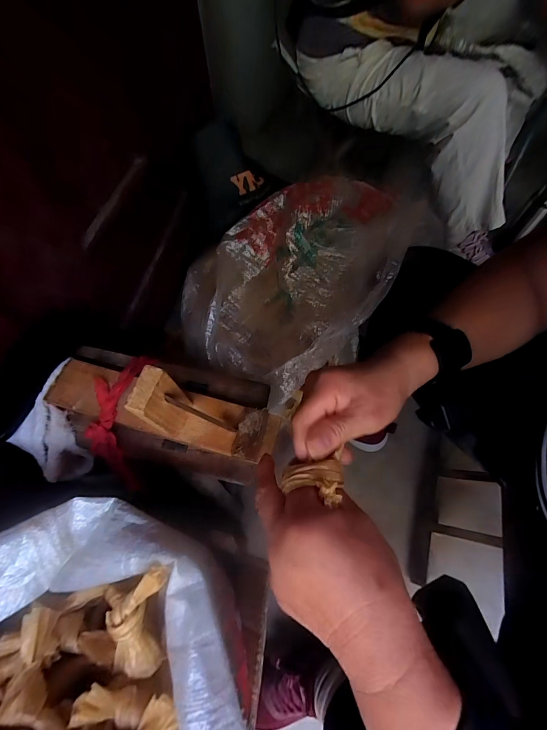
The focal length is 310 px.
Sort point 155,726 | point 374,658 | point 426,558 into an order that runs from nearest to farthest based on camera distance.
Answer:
point 374,658 → point 155,726 → point 426,558

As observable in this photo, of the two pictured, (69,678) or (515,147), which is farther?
(515,147)

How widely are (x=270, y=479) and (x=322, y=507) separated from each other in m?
0.054

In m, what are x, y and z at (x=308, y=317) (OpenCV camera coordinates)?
(0.048, -0.066, 0.436)

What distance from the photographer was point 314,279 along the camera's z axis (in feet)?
1.440

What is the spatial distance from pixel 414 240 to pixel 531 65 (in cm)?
67.1

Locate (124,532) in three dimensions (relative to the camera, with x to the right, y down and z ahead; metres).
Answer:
(-0.113, 0.127, 0.238)

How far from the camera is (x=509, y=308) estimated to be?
301 mm

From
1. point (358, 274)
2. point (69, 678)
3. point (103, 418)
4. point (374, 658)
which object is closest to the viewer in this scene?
point (374, 658)

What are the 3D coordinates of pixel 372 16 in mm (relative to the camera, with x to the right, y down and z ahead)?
(208, -728, 657)

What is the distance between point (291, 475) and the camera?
230 mm

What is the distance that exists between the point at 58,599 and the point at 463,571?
2.243 ft

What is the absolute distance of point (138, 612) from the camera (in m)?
0.217

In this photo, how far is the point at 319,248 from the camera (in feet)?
1.474

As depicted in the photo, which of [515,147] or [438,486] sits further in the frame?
[515,147]

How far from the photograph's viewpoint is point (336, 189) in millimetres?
430

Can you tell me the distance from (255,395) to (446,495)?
489 millimetres

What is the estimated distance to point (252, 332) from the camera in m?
0.517

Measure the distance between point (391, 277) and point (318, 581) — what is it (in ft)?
1.055

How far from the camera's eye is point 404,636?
160mm

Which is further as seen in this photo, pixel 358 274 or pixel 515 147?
pixel 515 147

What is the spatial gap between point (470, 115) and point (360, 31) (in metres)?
0.319

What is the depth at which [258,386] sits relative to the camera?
16.20 inches
